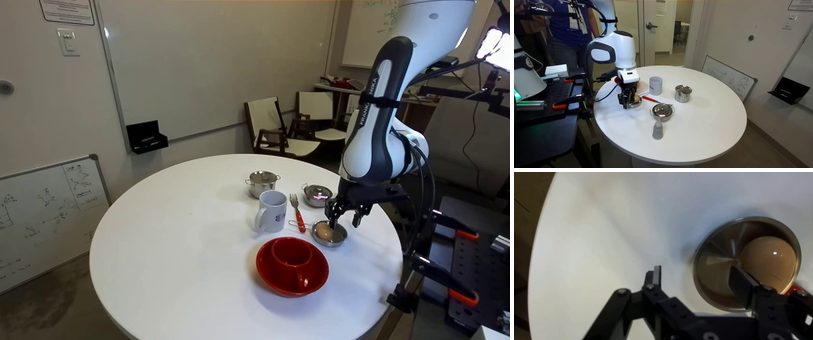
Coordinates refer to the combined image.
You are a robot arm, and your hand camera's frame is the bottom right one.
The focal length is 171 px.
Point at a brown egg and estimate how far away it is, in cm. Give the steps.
Position in the image: (767, 261)
Opposite edges: (744, 247), (794, 273)
Apparent size = √((794 - 744)² + (273 - 247)²) = 56 px
Actual size ≈ 5.1 cm
Distance from the camera = focal length × actual size / apparent size = 171 × 5.1 / 56 = 15.6 cm
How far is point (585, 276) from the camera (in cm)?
19.9
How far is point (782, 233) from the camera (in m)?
0.162
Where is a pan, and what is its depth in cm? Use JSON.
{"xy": [715, 274], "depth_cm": 18.1}
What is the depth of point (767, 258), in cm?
15.7
